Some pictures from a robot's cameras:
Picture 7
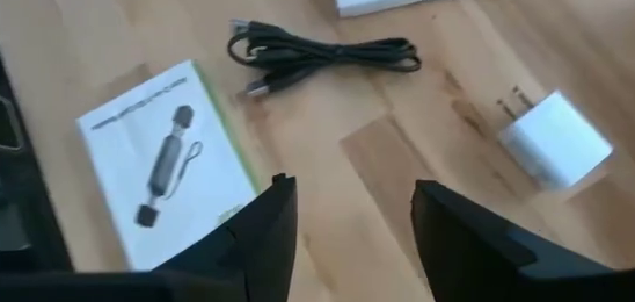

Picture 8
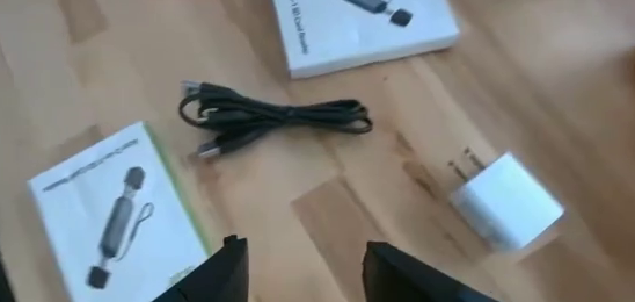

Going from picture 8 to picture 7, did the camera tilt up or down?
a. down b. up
a. down
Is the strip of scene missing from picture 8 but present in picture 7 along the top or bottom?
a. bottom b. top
a. bottom
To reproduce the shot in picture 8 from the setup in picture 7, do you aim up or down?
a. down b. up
b. up
